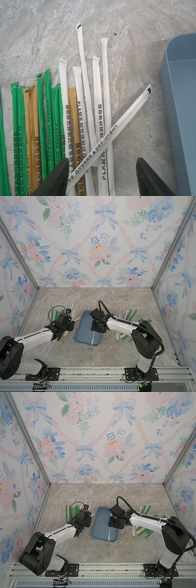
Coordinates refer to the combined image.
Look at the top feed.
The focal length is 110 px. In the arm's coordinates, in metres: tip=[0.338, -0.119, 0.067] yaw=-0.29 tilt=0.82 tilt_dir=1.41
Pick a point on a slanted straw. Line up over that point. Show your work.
Slanted straw: pixel (118, 127)
Where the gripper would land: (109, 154)
Gap right in the image ≈ 0.014 m
Gap up in the image ≈ 0.031 m
Image right, in the arm's axes = (cos(yaw), sin(yaw)) = (cos(-0.29), sin(-0.29)) = (0.958, -0.286)
Image up, in the arm's axes = (-sin(yaw), cos(yaw)) = (0.286, 0.958)
Move = gap right * image right + gap up * image up = 0.014 * (0.958, -0.286) + 0.031 * (0.286, 0.958) = (0.022, 0.026) m
New position = tip + move = (0.338, -0.119) + (0.022, 0.026) = (0.360, -0.093) m
Length of the move = sqrt(0.022^2 + 0.026^2) = 0.034 m
Lined up to begin with (within 0.02 m)? 0.034 >= 0.02, so no
